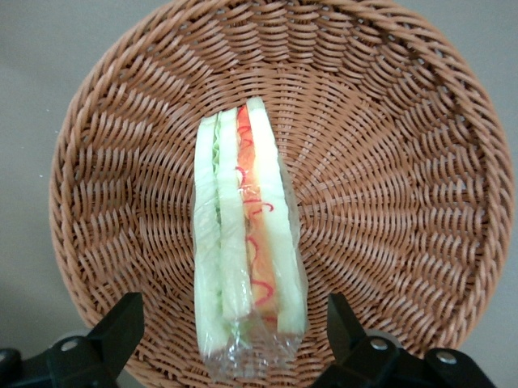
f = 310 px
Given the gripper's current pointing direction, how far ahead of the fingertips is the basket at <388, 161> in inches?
3.1 inches in the pointing direction.
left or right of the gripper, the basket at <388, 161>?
Right, that's it.
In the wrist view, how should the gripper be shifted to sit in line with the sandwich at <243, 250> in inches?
The offset is 0.1 inches right and 1.2 inches up.
